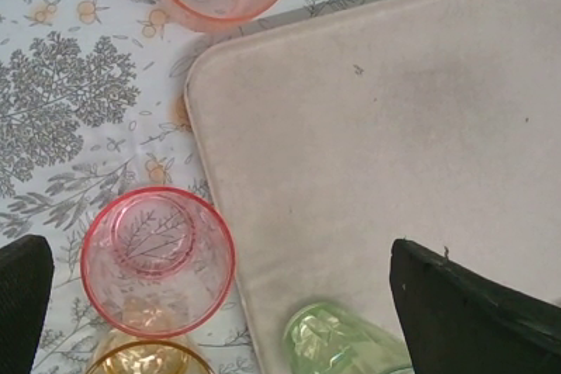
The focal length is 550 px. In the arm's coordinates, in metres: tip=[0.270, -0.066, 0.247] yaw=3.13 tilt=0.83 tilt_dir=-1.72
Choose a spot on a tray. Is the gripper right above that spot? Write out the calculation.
Tray: at (480, 118)
Going straight down, the gripper lands at: (171, 191)
Error right in the image: about 0.232 m
Error up in the image: about 0.052 m
Image right, in the arm's axes = (cos(yaw), sin(yaw)) = (cos(3.13), sin(3.13)) = (-1.000, 0.012)
Image up, in the arm's axes = (-sin(yaw), cos(yaw)) = (-0.012, -1.000)
Move = error right * image right + error up * image up = 0.232 * (-1.000, 0.012) + 0.052 * (-0.012, -1.000) = (-0.233, -0.049) m
Target = tip + move = (0.270, -0.066) + (-0.233, -0.049) = (0.037, -0.115) m
Length of the move = sqrt((-0.233)^2 + (-0.049)^2) = 0.238 m
Lined up (within 0.02 m)? 0.238 >= 0.02, so no
